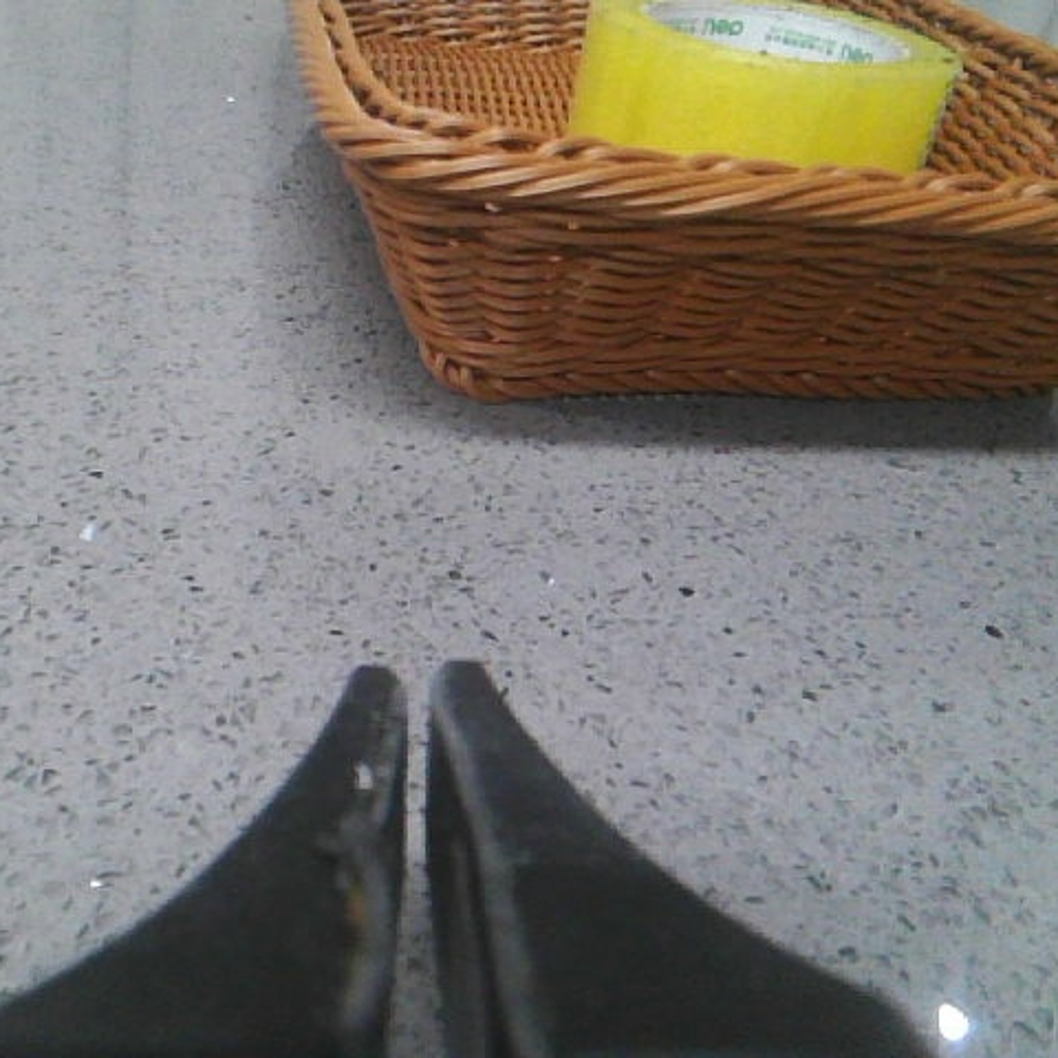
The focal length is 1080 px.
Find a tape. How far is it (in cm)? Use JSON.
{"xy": [754, 78], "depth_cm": 28.5}
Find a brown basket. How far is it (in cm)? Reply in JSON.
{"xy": [558, 265], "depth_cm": 21.5}
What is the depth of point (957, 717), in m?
0.189
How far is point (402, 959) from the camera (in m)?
0.142
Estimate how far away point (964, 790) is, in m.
0.176
